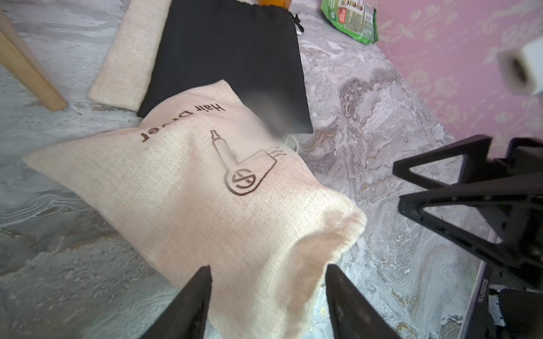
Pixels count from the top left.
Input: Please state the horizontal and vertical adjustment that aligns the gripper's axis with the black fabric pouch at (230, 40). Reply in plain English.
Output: The sideways and vertical offset from the gripper's axis to the black fabric pouch at (230, 40) is 58 mm to the left and 117 mm up.
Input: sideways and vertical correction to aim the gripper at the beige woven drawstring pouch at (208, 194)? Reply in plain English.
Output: Translate 46 mm to the left and 6 mm up.
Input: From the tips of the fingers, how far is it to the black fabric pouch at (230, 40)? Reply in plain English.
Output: Estimated at 304 mm.
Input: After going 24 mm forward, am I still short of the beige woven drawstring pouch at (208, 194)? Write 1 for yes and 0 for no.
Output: 1
